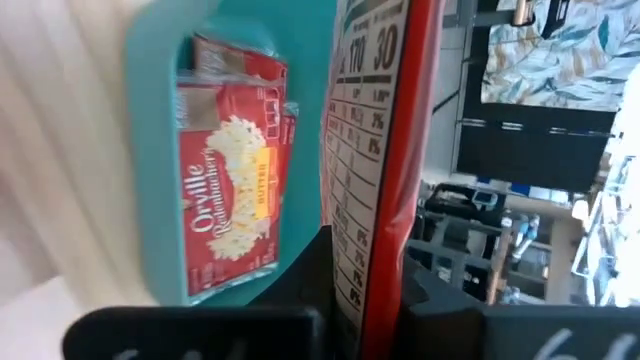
Depth comparison of the spot at (37, 196) and the spot at (476, 279): the farther is the spot at (476, 279).
The spot at (518, 120) appears at a camera distance of 394.7 cm.
The depth of the spot at (115, 190) is 22.0 cm.
